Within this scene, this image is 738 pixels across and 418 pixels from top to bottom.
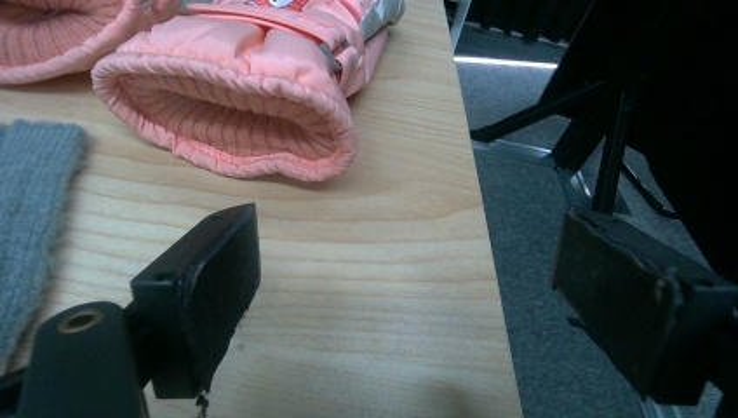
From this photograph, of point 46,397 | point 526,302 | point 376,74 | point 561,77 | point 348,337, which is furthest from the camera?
point 561,77

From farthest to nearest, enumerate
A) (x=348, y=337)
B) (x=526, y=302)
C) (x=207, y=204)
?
(x=526, y=302) > (x=207, y=204) > (x=348, y=337)

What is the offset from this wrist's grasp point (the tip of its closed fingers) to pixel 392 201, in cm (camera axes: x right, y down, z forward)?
(0.2, -1.0, 5.4)

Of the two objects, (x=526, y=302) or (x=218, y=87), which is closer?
(x=218, y=87)

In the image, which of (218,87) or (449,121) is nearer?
(218,87)

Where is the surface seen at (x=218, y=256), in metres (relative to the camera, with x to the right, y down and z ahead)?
(-0.029, 0.009, 0.073)

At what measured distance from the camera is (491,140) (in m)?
1.258

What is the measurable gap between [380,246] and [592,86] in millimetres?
1209

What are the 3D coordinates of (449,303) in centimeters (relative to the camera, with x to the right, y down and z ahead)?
(2.9, 3.4, 13.6)

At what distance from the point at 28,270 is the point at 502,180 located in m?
1.198

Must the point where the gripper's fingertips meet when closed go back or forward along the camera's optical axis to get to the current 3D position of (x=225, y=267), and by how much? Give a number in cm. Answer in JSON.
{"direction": "back", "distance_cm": 3.6}

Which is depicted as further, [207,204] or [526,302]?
[526,302]

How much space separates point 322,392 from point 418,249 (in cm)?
6.4

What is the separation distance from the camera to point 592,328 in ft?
0.261

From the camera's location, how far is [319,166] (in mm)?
152

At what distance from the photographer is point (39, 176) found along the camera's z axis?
0.133 meters

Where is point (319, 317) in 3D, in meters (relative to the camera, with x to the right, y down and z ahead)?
(-0.016, 0.036, 0.124)

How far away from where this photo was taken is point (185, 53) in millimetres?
128

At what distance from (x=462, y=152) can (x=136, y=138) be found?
0.156 m

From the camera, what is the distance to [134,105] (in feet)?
0.492

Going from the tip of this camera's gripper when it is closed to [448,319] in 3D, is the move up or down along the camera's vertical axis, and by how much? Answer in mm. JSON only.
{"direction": "down", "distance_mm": 32}

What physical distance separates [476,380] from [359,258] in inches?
2.24

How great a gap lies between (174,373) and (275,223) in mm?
86

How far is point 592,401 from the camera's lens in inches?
30.13

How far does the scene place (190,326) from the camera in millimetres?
63

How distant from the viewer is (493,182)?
3.845 feet

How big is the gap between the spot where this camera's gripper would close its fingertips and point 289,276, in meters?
0.045
